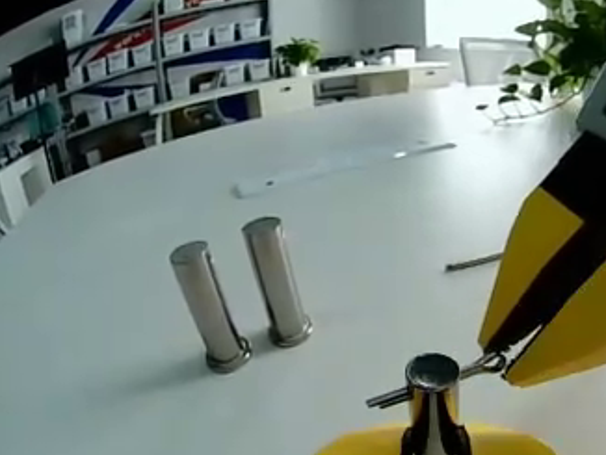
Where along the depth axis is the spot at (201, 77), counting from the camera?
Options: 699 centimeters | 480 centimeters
480 centimeters

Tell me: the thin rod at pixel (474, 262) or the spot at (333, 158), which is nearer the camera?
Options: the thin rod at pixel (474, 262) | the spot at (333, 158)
the thin rod at pixel (474, 262)

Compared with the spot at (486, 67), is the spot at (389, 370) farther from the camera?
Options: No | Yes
No

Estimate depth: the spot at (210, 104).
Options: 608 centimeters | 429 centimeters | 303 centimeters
429 centimeters

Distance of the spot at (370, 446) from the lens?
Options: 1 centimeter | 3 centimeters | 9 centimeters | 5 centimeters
9 centimeters

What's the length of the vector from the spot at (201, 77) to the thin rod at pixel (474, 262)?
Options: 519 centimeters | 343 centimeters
519 centimeters

